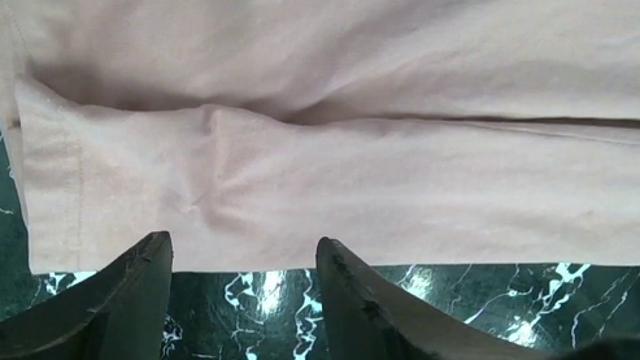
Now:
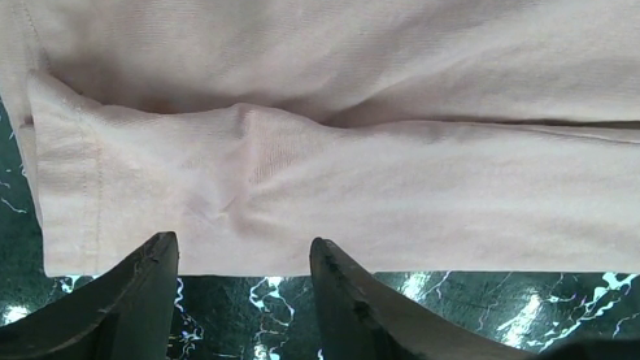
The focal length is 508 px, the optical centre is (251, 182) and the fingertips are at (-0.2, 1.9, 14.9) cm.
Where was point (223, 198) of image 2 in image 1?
[194, 191]
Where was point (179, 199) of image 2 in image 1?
[155, 196]
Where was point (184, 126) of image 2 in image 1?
[156, 123]
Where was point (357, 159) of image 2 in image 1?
[315, 154]
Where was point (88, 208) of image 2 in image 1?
[71, 204]
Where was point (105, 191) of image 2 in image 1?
[86, 187]
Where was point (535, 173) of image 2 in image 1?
[479, 166]
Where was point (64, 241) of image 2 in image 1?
[48, 236]
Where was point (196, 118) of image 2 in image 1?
[167, 116]
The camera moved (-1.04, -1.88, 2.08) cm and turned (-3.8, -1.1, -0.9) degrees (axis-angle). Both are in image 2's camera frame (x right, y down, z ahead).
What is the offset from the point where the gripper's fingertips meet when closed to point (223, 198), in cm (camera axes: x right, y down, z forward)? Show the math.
Same point in image 1: (194, 191)
Lens distortion: small
With the camera's turn undone = (194, 191) rotated by (3.8, 1.1, 0.9) degrees = (204, 156)
Shift in y = 156 − 198 = -42 px
Pixels from centre = 156 − 182 = -26 px
Depth = (focal length × move down − pixels from centre × move ahead) / shift = (508 × (-1.88) − (-26) × 2.08) / (-42) = (-955.04 − (-54.08)) / (-42) = -900.96 / (-42) = 21.5 cm
Right of the camera = (x − centre x) × depth / focal length = (223 − 251) × 21.5 / 508 = -1.2 cm
Down from the camera = (y − centre y) × depth / focal length = (198 − 182) × 21.5 / 508 = 0.7 cm
From the fingertips = (right, down, depth) − fingertips = (-1.2, 0.7, 21.5) − (-0.2, 1.9, 14.9) = (-1.0, -1.2, 6.6) cm
Between the fingers? no
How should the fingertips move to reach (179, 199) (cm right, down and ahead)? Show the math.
Same point in image 1: (155, 196)
Lens distortion: small
With the camera's turn undone = (155, 196) rotated by (3.8, 1.1, 0.9) degrees = (165, 161)
Shift in y = 161 − 199 = -38 px
Pixels from centre = 161 − 182 = -21 px
Depth = (focal length × move down − pixels from centre × move ahead) / shift = (508 × (-1.88) − (-21) × 2.08) / (-38) = (-955.04 − (-43.68)) / (-38) = -911.36 / (-38) = 24.0 cm
Right of the camera = (x − centre x) × depth / focal length = (179 − 251) × 24.0 / 508 = -3.4 cm
Down from the camera = (y − centre y) × depth / focal length = (199 − 182) × 24.0 / 508 = 0.8 cm
From the fingertips = (right, down, depth) − fingertips = (-3.4, 0.8, 24.0) − (-0.2, 1.9, 14.9) = (-3.2, -1.1, 9.1) cm
Between the fingers? no
